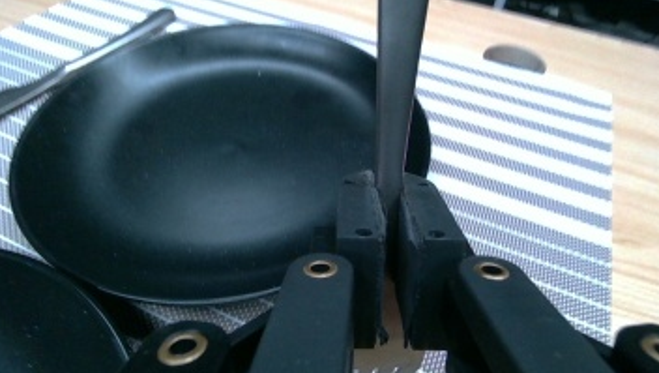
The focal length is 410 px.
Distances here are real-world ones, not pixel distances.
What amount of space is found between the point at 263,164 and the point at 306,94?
0.065 metres

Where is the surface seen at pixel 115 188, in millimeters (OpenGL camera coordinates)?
(-111, -1, -215)

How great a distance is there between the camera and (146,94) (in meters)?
0.262

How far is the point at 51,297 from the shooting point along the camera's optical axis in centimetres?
14.8

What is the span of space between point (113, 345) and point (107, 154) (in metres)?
0.130

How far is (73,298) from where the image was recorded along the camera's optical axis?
0.475 feet

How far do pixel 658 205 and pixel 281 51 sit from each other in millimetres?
254

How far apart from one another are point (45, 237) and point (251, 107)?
0.131 meters

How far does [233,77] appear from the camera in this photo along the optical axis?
0.278 meters

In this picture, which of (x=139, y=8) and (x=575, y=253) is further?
(x=139, y=8)

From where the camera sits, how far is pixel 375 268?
7.9 centimetres

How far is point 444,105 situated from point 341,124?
0.081m

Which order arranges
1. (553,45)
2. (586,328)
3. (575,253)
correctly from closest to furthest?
1. (586,328)
2. (575,253)
3. (553,45)

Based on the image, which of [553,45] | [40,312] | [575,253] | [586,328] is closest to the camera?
[40,312]

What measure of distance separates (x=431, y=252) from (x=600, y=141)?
0.812ft

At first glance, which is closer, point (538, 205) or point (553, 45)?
point (538, 205)

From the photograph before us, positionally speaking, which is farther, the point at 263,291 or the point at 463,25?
the point at 463,25

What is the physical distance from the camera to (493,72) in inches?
12.17

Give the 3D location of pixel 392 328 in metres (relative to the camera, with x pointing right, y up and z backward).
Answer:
(0.015, -0.034, -0.094)

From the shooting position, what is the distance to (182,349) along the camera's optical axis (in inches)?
2.40

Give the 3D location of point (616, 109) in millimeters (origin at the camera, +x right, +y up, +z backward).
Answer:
(208, 56, -284)

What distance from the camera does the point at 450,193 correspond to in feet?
0.744

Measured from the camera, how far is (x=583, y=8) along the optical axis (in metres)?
1.687
